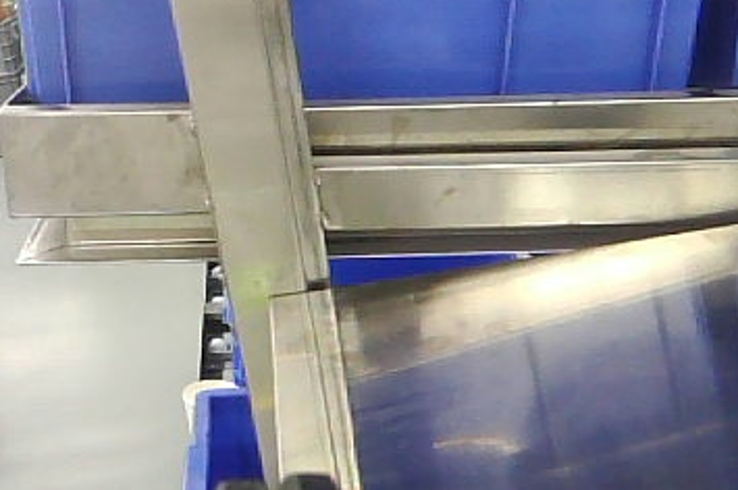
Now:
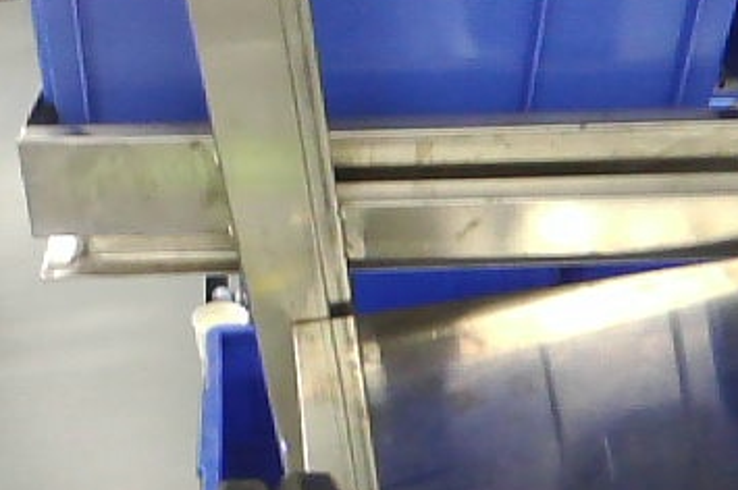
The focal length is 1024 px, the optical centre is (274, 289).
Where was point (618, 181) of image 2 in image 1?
[594, 155]
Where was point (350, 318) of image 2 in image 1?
[327, 290]
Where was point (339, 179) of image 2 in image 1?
[316, 151]
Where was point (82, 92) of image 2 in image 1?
[64, 75]
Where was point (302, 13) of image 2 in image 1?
out of view
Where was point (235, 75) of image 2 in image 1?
[210, 35]
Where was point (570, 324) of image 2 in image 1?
[550, 281]
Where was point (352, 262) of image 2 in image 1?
[329, 235]
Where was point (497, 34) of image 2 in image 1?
[470, 22]
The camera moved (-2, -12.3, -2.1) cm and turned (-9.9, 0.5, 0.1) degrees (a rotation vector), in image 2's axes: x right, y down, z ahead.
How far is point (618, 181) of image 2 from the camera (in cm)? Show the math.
In image 1: (594, 155)
Lens distortion: small
With the camera's turn undone = (594, 155) rotated by (9.9, -0.5, -0.1) degrees = (596, -31)
Parallax in y = -31 - 181 = -212 px
Pixels from centre = -31 - 289 = -320 px
Depth = (focal length * move down - pixels from centre * move ahead) / parallax = (1024 * (-12.3) - (-320) * (-2.1)) / (-212) = (-12595.2 - 672) / (-212) = -13267.2 / (-212) = 62.6 cm
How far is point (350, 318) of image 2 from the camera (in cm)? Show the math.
In image 1: (327, 290)
Lens distortion: small
With the camera's turn undone = (327, 290) rotated by (9.9, -0.5, -0.1) degrees = (319, 111)
Parallax in y = 111 - 318 = -207 px
Pixels from centre = 111 - 289 = -178 px
Depth = (focal length * move down - pixels from centre * move ahead) / parallax = (1024 * (-12.3) - (-178) * (-2.1)) / (-207) = (-12595.2 - 373.8) / (-207) = -12969 / (-207) = 62.7 cm
